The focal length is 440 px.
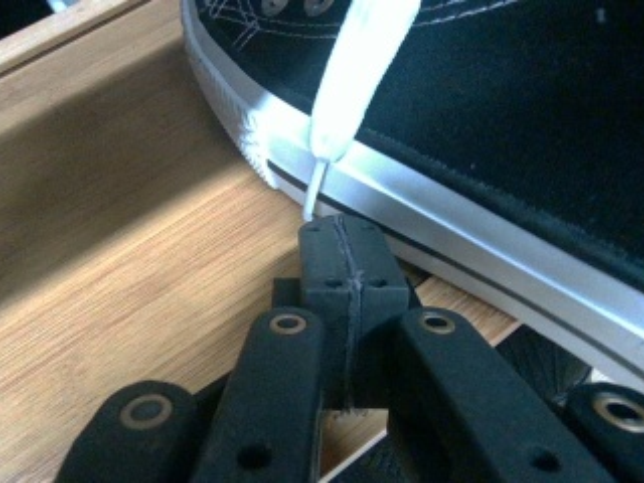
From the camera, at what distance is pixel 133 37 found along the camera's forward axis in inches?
7.41

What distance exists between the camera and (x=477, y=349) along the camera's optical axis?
68mm

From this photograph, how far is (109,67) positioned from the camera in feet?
0.586

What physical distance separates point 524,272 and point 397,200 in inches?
1.22

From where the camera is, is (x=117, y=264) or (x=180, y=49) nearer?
(x=117, y=264)

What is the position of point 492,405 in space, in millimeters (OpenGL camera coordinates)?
(22, -21, -57)

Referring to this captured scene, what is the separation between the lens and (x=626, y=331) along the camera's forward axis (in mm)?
86

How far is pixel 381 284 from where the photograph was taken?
0.262 ft

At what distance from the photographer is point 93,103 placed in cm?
16.7

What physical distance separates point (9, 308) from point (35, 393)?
30 mm

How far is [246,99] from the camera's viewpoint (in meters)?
0.116

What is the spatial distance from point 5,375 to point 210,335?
0.058 metres

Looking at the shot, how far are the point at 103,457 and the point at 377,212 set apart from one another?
72 millimetres

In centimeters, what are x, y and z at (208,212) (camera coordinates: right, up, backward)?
(-3.5, 0.9, -13.1)

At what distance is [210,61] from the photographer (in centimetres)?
12.5

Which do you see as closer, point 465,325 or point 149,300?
point 465,325

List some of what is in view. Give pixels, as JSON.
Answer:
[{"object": "hanging white lace", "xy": [353, 81]}]

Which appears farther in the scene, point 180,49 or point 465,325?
point 180,49
